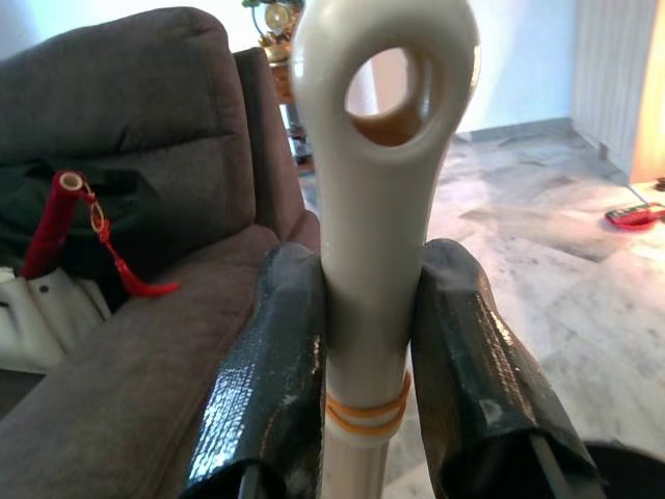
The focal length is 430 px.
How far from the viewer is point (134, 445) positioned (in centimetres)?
36.4

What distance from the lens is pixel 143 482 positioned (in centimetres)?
35.6

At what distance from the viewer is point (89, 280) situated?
626 mm

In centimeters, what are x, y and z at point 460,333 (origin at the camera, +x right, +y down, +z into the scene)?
(1.9, 1.3, 6.5)

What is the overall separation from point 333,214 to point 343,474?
3.25 inches

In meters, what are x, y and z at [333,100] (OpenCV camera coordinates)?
(0.000, -0.021, 0.061)

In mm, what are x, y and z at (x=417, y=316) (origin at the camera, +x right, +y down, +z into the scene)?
(16, 14, 86)

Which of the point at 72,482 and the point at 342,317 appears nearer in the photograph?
the point at 342,317

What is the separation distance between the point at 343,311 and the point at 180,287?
52.2cm

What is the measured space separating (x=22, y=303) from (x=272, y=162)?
1.538 ft

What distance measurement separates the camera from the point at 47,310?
572mm

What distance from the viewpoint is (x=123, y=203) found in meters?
0.60

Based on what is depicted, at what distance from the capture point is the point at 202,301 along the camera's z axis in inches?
21.09

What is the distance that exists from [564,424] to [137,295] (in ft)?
1.83

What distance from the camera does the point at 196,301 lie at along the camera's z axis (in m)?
0.53

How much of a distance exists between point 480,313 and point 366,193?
27 millimetres

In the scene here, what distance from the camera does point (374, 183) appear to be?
6.6 centimetres

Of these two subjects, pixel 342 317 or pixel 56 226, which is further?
pixel 56 226

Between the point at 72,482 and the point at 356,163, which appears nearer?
the point at 356,163

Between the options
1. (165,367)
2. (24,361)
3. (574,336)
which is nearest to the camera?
(165,367)

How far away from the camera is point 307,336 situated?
66 millimetres

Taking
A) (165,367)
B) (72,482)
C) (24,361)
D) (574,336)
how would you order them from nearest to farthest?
1. (72,482)
2. (165,367)
3. (24,361)
4. (574,336)

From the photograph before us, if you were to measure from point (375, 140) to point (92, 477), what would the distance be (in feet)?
1.26
